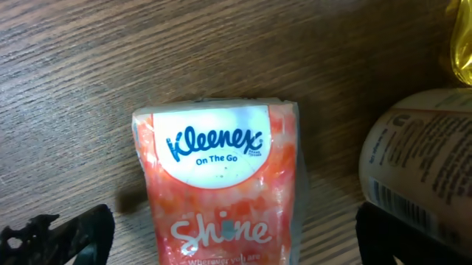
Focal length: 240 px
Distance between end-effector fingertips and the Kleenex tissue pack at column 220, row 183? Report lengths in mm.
Something like 25 millimeters.
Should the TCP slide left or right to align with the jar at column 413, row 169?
Right, that's it.
